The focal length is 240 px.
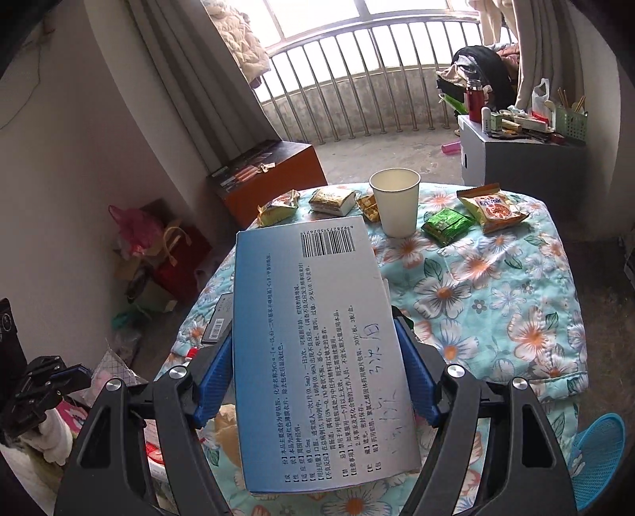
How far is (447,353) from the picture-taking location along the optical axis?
21.4cm

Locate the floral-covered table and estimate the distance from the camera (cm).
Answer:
(516, 301), 21.0 cm

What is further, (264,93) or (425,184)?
(264,93)

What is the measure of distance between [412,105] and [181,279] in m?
2.186

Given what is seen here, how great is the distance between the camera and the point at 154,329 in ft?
3.912

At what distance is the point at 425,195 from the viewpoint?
38.9 cm

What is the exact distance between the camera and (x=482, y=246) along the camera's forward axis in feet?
0.889

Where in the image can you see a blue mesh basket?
(599, 456)

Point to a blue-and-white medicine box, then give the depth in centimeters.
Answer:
(317,341), 9.7 centimeters

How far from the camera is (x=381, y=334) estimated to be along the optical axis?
9.7cm

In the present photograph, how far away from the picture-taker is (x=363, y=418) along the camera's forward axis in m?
0.079

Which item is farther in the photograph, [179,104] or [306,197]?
[179,104]

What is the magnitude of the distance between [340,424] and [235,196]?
946mm

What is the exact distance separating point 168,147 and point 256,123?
1.619 ft

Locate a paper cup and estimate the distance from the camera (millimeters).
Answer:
[394, 200], 296 millimeters

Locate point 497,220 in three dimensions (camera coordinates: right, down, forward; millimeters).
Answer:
(265, -61, 279)

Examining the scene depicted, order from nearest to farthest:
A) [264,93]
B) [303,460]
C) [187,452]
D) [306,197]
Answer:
[187,452], [303,460], [306,197], [264,93]

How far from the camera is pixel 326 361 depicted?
0.092 meters

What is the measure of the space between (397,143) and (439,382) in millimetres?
2019

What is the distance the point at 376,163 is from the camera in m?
1.565

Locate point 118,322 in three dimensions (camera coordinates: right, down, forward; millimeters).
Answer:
(-1236, 381, 1134)
